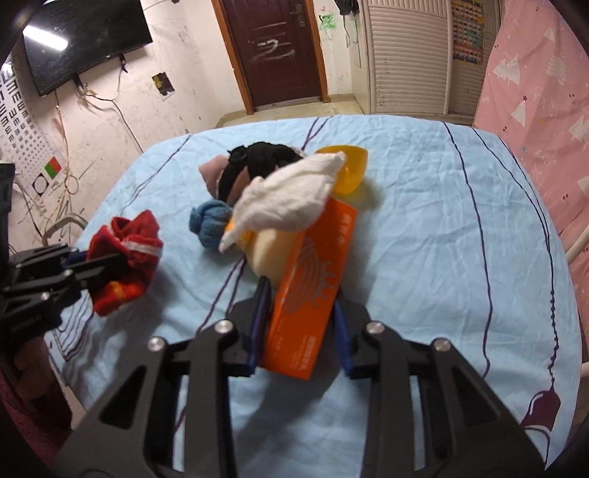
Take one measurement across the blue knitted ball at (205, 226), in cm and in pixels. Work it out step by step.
Actual size ≈ 3.2 cm
Endpoints: (200, 242), (216, 199)
Size in pixels = √((216 − 200)² + (242 − 199)²) = 46 px
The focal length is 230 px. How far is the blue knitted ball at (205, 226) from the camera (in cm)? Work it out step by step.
Depth = focal length × actual size / size in pixels = 230 × 3.2 / 46 = 16.0 cm
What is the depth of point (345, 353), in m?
0.074
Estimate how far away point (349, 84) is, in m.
1.965
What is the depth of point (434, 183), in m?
0.166
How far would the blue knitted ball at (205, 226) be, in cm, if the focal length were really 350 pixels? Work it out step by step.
Depth = focal length × actual size / size in pixels = 350 × 3.2 / 46 = 24.3 cm
